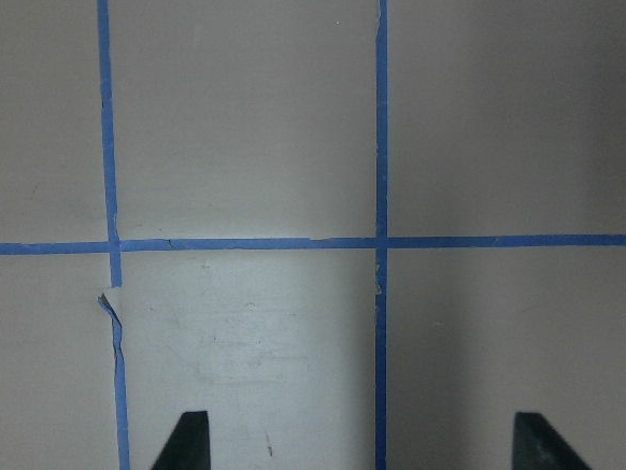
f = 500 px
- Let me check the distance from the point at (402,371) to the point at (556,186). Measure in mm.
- Approximately 213 millimetres.
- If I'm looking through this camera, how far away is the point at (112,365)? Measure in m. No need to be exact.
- It's 0.46 metres away.
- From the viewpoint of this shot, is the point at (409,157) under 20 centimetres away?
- No
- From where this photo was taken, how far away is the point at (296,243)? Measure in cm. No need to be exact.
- That's 45 centimetres.
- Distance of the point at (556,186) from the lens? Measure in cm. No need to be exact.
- Around 44 centimetres.
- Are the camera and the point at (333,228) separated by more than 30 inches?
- No
